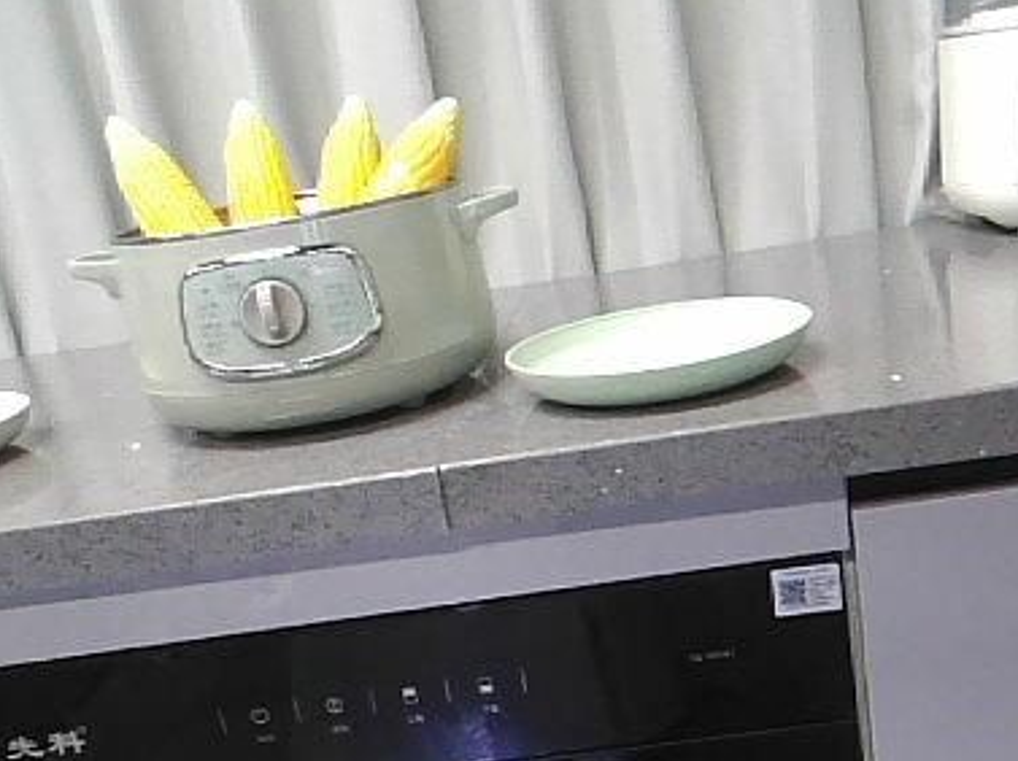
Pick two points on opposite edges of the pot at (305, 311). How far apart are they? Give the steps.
Actual size: about 12.4 cm
Endpoints: (290, 217), (323, 420)
Size in the image = sqrt((323 - 290)^2 + (420 - 217)^2) = 206 px
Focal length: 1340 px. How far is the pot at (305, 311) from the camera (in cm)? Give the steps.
Depth = focal length * actual size / size in the image = 1340 * 12.4 / 206 = 80.7 cm
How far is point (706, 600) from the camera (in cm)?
79.7
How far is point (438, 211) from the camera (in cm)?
86.2
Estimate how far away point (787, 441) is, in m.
0.746
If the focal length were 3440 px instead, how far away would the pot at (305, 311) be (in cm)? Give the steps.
Depth = focal length * actual size / size in the image = 3440 * 12.4 / 206 = 207.1 cm
